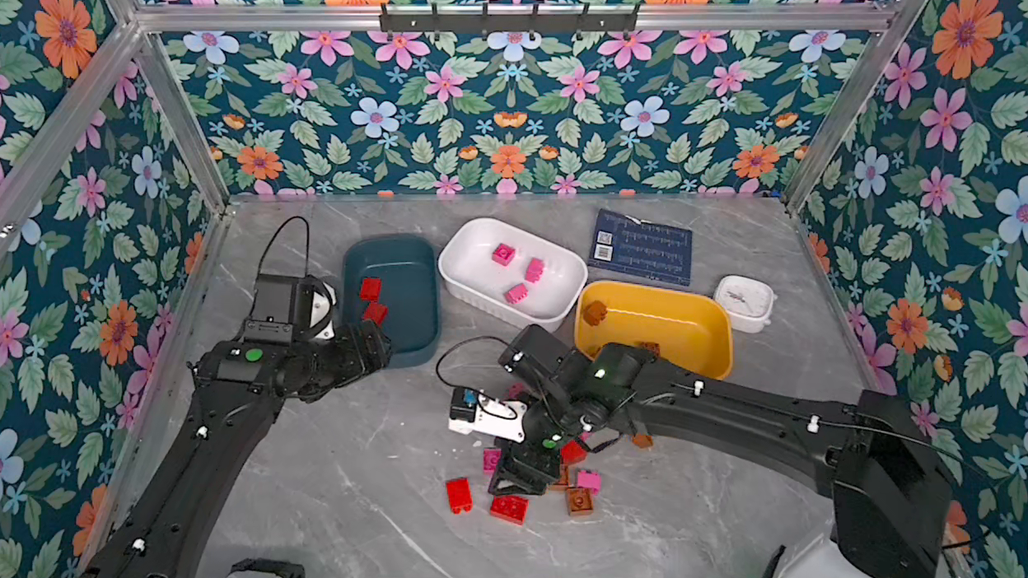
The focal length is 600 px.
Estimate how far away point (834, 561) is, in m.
0.53
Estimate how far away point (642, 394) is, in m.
0.56
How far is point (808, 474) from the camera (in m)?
0.47
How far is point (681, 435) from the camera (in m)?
0.55
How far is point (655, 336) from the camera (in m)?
1.02
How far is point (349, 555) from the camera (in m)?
0.81
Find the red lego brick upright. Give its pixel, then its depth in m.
(459, 491), 0.854 m
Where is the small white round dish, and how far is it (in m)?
(749, 302), 1.024 m
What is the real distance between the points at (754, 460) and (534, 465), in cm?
26.0
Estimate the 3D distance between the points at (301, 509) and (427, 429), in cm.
20.7
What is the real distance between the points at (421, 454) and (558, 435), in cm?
29.5
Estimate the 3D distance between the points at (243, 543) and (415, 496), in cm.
23.9
